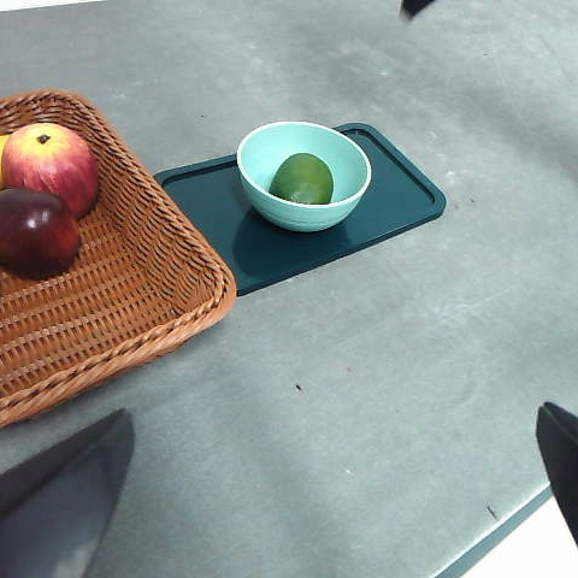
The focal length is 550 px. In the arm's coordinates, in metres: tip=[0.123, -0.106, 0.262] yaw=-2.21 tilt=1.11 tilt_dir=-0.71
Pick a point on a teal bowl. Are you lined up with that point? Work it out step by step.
Teal bowl: at (271, 143)
Going straight down, the gripper lands: below the image
Gap right in the image ≈ -0.039 m
Gap up in the image ≈ 0.392 m
Image right, in the arm's axes = (cos(yaw), sin(yaw)) = (cos(-2.21), sin(-2.21)) = (-0.597, -0.803)
Image up, in the arm's axes = (-sin(yaw), cos(yaw)) = (0.803, -0.597)
Move = gap right * image right + gap up * image up = -0.039 * (-0.597, -0.803) + 0.392 * (0.803, -0.597) = (0.338, -0.203) m
Goal = tip + move = (0.123, -0.106) + (0.338, -0.203) = (0.461, -0.309) m
Distance to move = sqrt(0.338^2 + (-0.203)^2) = 0.394 m
Lined up (within 0.02 m)? 0.394 >= 0.02, so no
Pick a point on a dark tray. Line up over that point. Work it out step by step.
Dark tray: at (265, 253)
Going straight down, the gripper lands: below the image
Gap right in the image ≈ -0.033 m
Gap up in the image ≈ 0.293 m
Image right, in the arm's axes = (cos(yaw), sin(yaw)) = (cos(-2.21), sin(-2.21)) = (-0.597, -0.803)
Image up, in the arm's axes = (-sin(yaw), cos(yaw)) = (0.803, -0.597)
Move = gap right * image right + gap up * image up = -0.033 * (-0.597, -0.803) + 0.293 * (0.803, -0.597) = (0.255, -0.148) m
Goal = tip + move = (0.123, -0.106) + (0.255, -0.148) = (0.378, -0.254) m
Distance to move = sqrt(0.255^2 + (-0.148)^2) = 0.295 m
Already lined up (within 0.02 m)? 0.295 >= 0.02, so no
